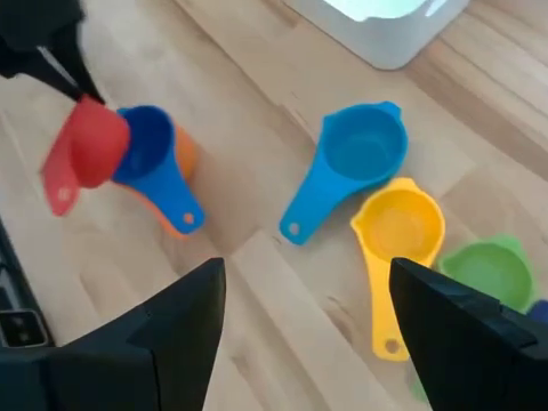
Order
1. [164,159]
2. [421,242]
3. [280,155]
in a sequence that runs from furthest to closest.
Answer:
[280,155] → [164,159] → [421,242]

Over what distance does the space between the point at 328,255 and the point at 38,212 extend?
1.137ft

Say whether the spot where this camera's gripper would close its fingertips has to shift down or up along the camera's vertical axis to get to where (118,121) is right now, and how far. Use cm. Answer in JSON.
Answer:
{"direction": "up", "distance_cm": 8.9}

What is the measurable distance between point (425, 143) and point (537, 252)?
0.13 meters

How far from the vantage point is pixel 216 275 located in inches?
3.59

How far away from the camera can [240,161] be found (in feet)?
1.27

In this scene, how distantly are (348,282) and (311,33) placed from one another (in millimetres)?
270

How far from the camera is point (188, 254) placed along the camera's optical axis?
0.37m

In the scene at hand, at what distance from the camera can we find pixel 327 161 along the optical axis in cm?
32.1

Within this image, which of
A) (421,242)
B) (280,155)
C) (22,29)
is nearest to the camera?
(22,29)

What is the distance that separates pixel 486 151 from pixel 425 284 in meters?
0.29

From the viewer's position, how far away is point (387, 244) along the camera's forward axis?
0.31 meters

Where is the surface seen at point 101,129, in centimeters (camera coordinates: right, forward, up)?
(-13.8, 29.6, 6.1)

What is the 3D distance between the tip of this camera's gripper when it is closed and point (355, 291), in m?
0.23

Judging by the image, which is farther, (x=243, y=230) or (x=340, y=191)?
(x=243, y=230)

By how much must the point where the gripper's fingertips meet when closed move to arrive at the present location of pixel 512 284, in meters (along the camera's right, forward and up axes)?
(0.161, 0.155, -0.039)

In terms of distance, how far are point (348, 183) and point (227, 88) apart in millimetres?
194

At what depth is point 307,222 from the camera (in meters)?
0.32

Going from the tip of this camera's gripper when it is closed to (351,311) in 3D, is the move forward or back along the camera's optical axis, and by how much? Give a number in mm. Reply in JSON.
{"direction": "forward", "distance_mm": 206}

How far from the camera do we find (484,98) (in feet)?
1.11

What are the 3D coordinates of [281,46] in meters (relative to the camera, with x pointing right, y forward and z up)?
(0.008, 0.411, 0.177)

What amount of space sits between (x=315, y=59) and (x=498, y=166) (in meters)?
0.21

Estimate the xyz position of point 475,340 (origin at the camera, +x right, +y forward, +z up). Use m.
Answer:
(0.038, 0.068, -0.025)

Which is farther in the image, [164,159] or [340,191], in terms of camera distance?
[164,159]

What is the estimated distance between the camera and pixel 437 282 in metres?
0.09

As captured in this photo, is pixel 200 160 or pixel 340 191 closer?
pixel 340 191

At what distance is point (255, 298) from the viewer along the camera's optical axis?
1.117 feet
